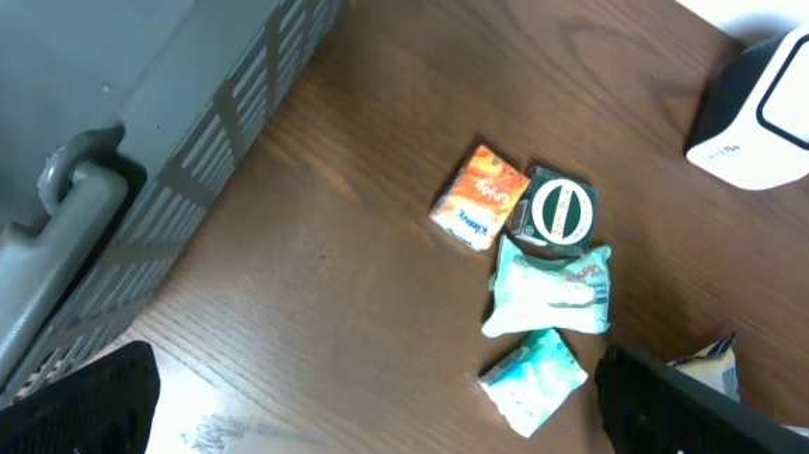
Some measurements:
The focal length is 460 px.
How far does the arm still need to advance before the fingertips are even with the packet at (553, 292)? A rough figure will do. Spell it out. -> twenty-three centimetres
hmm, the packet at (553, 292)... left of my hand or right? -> right
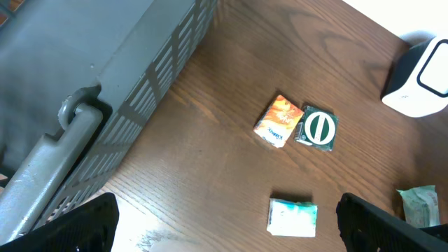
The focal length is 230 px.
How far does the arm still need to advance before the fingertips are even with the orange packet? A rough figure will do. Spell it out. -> twenty-six centimetres
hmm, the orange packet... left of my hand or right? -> right
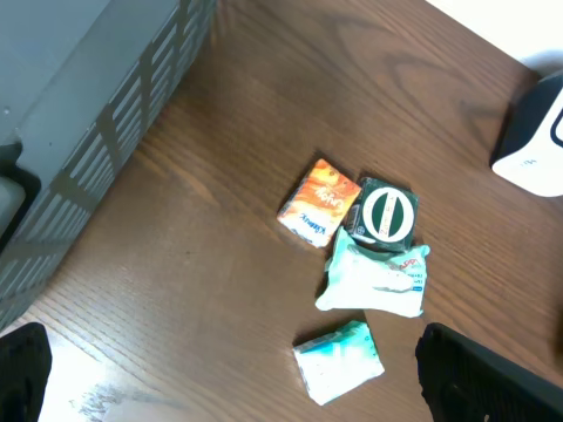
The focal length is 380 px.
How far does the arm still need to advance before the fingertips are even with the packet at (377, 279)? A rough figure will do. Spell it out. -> twenty-three centimetres
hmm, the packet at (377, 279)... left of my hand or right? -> right
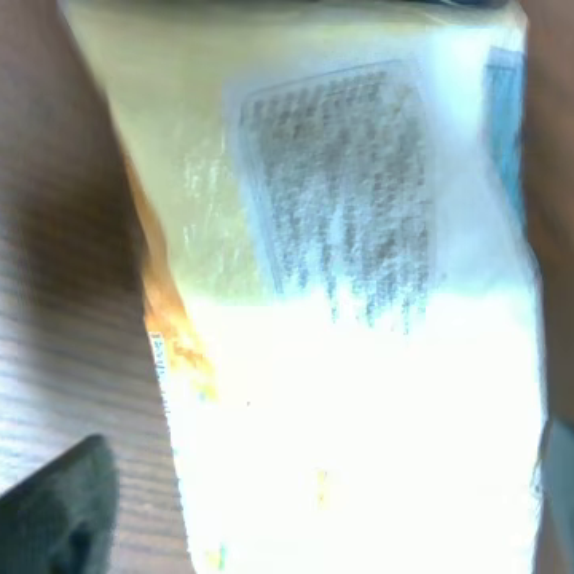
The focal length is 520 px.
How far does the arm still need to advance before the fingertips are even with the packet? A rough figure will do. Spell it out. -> four centimetres
